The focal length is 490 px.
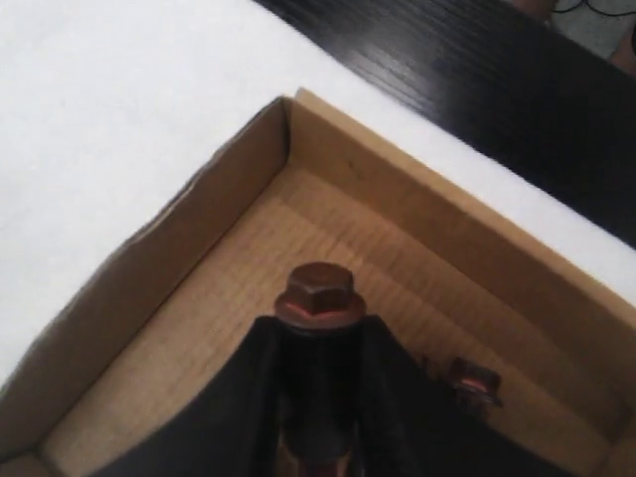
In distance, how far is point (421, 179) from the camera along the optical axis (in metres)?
0.148

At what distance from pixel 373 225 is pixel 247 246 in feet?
0.155

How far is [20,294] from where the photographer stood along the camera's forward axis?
0.173 metres

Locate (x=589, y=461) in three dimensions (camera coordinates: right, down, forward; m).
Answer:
(0.089, 0.081, 0.161)

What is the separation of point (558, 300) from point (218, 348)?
0.366ft

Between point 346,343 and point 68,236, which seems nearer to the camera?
point 346,343

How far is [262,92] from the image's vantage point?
0.197 metres

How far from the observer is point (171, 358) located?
0.549 ft

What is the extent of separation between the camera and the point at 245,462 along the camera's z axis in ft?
0.205

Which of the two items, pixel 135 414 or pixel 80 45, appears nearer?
pixel 135 414

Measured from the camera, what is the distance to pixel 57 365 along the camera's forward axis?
0.144 m

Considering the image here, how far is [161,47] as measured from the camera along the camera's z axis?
20.2cm

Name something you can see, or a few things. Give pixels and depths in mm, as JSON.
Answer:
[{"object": "held bolt", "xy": [318, 296], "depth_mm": 103}]

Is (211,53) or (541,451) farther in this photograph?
(211,53)

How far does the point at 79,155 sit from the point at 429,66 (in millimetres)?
145

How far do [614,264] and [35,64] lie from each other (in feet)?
0.784

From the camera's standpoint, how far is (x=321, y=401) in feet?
0.349

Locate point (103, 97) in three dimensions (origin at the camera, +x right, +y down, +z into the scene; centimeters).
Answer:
(-8.6, -4.7, 19.5)
